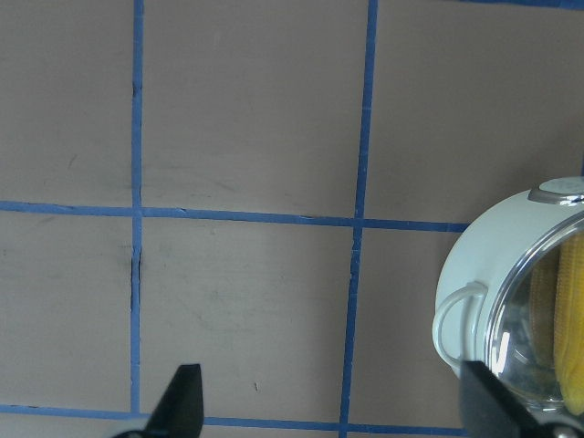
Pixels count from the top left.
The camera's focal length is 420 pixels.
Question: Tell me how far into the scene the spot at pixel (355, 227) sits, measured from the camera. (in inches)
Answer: Approx. 18.0 in

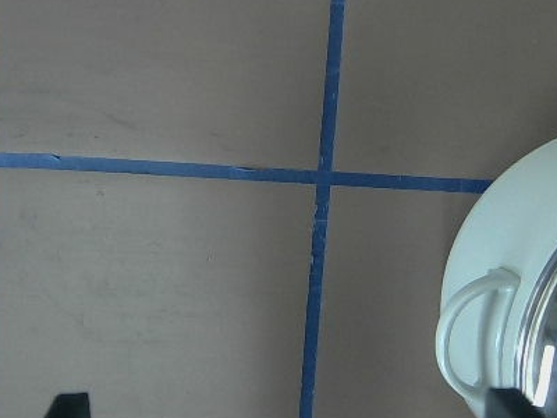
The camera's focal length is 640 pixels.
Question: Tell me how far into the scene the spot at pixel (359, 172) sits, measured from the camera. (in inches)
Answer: Approx. 18.2 in

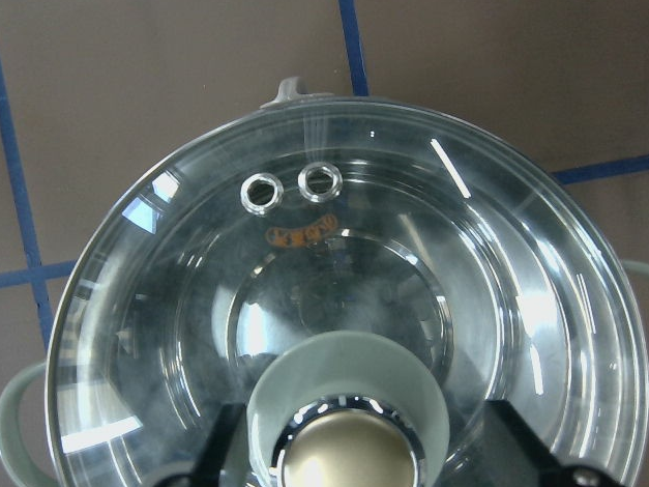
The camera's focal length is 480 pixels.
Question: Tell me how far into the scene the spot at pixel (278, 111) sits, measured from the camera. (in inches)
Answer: Approx. 7.4 in

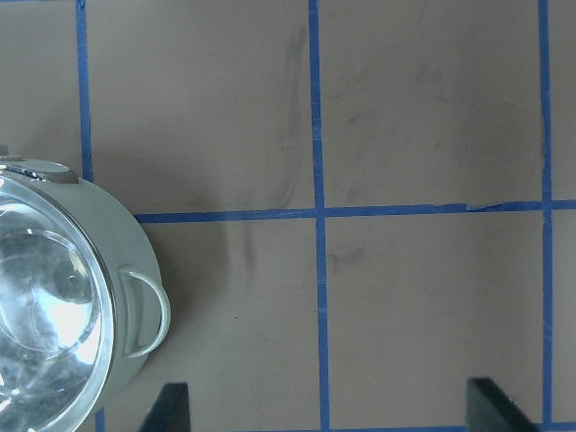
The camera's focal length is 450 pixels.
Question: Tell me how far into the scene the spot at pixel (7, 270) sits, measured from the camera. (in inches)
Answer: Approx. 16.9 in

